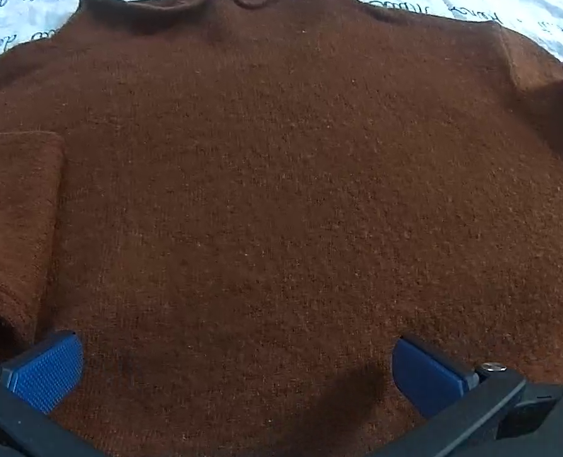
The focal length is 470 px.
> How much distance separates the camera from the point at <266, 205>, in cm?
It's about 19.0 cm away.
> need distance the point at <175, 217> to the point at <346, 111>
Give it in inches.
I'd say 3.8 in.
